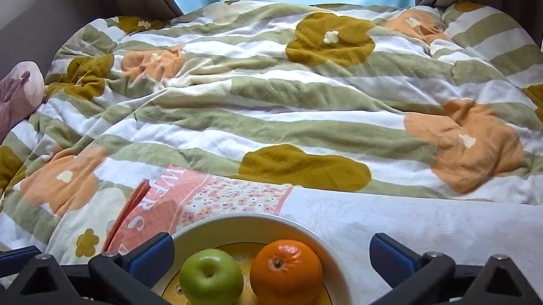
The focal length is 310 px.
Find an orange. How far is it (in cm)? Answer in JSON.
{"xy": [286, 270], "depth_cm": 22.0}
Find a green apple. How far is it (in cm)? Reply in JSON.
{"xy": [209, 276], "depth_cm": 22.6}
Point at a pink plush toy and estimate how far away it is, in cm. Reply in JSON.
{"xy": [18, 95], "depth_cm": 71.0}
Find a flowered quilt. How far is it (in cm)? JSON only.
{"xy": [425, 102], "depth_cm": 62.6}
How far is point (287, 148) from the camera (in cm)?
62.6
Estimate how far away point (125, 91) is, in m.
0.882
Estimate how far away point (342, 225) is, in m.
0.291
